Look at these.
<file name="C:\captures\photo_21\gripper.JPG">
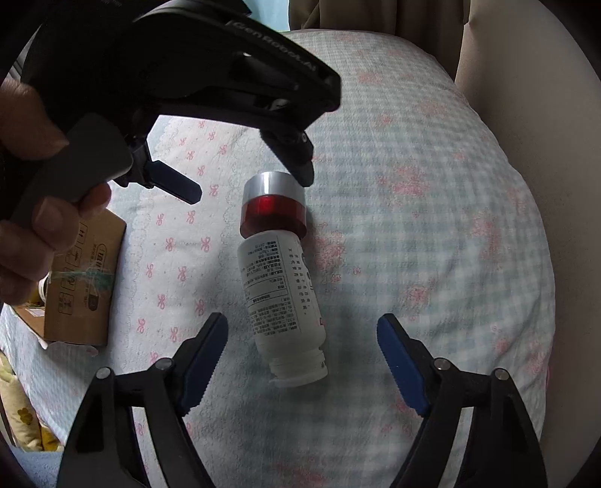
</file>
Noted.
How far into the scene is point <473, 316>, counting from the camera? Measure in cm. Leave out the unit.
14.9
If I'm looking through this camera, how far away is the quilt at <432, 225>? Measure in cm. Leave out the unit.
18.0
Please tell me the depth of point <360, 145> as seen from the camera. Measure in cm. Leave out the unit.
21.7
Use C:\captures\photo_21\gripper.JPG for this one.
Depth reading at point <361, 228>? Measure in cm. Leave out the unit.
19.1
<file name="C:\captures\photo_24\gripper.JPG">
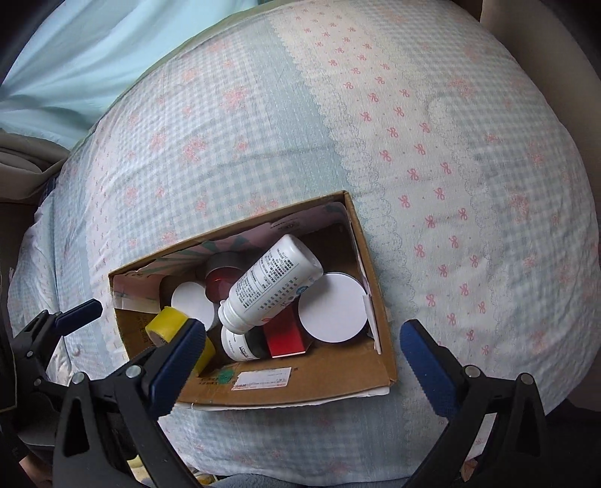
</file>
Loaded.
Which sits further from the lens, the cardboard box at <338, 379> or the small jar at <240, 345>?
small jar
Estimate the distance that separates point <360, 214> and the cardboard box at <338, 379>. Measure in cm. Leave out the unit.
18.2
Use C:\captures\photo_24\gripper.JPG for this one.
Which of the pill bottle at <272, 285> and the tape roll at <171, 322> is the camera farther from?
tape roll
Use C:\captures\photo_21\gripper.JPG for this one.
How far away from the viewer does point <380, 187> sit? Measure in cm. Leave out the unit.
20.0
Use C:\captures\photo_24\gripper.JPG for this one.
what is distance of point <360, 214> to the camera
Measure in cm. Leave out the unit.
26.0
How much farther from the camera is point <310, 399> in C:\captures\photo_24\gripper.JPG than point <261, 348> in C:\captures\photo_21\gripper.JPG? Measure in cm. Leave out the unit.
3.3
